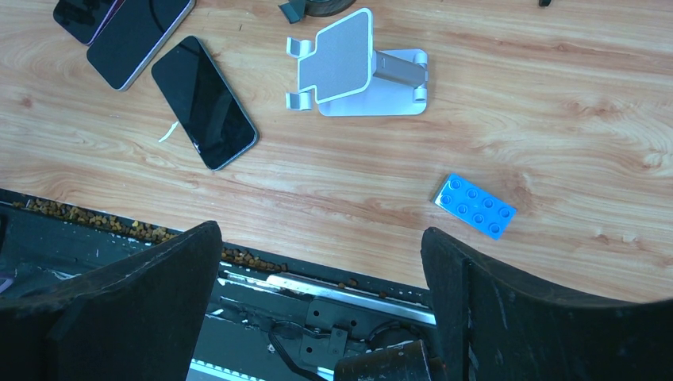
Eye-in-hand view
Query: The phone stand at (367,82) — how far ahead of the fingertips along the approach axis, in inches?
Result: approximately 5.7 inches
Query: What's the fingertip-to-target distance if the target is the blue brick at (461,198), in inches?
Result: approximately 7.8 inches
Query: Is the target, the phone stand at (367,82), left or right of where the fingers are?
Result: right
